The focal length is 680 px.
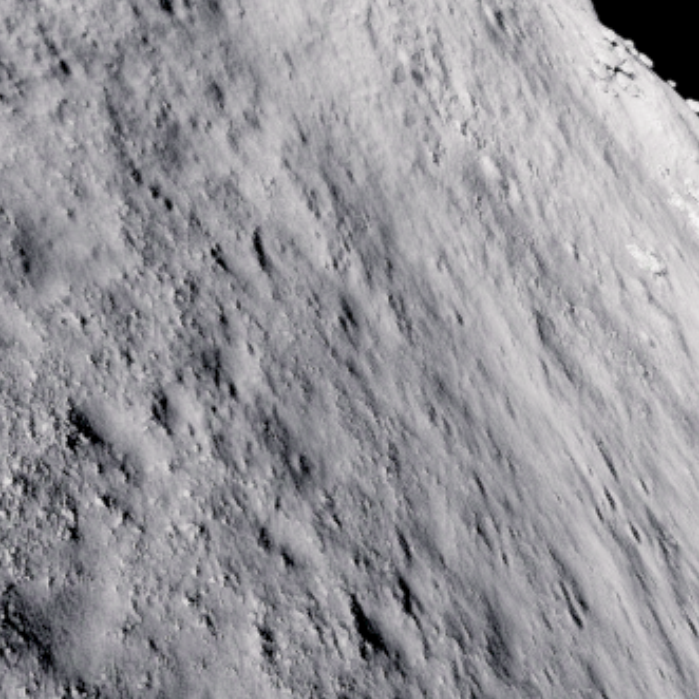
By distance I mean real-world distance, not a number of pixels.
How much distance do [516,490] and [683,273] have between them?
72.7 feet

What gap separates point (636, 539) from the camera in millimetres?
15565

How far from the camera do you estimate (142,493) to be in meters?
7.13

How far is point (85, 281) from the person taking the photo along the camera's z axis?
330 inches

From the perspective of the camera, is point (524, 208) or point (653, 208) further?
point (653, 208)

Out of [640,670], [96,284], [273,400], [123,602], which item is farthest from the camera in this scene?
[640,670]

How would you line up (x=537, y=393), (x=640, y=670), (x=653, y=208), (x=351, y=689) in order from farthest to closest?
(x=653, y=208) → (x=537, y=393) → (x=640, y=670) → (x=351, y=689)

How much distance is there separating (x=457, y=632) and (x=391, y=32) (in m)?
19.8

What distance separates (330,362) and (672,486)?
12.7 metres

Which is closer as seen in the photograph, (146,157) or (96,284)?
(96,284)

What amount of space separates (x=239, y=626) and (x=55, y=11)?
9979 mm

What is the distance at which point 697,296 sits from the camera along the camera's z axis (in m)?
30.1

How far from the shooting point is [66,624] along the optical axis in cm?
581

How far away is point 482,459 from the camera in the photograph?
12.8 meters

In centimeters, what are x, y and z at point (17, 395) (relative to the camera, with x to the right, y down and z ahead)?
(-331, 48, 681)

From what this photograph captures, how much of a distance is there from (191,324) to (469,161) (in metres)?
15.4

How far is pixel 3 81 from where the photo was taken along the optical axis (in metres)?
9.38

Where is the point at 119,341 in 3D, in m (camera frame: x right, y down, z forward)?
(-2.76, -0.08, 8.19)

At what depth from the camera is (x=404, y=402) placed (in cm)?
1201

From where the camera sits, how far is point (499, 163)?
2388cm

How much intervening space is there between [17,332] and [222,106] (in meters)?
7.63

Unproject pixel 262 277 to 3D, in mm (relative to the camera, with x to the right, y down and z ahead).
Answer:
(-1404, -1149, 11120)
